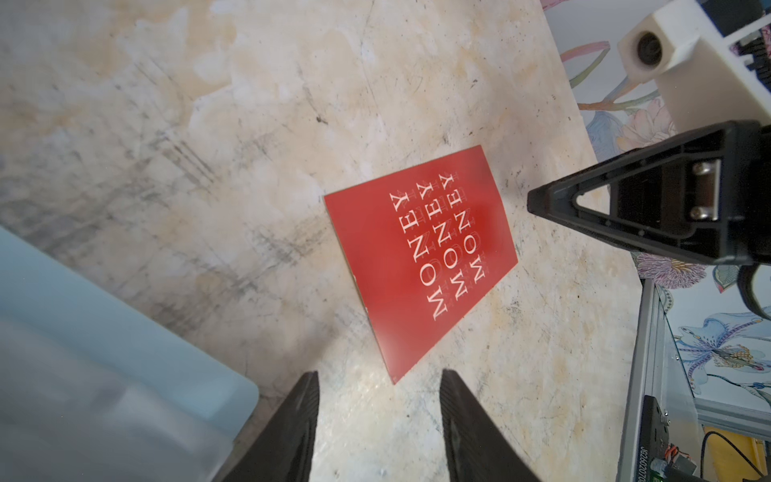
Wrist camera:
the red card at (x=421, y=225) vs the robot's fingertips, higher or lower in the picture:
higher
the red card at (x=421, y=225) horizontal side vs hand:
right
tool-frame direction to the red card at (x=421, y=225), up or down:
up
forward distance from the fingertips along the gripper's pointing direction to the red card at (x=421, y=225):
8cm
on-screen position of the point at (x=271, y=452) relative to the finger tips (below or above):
below
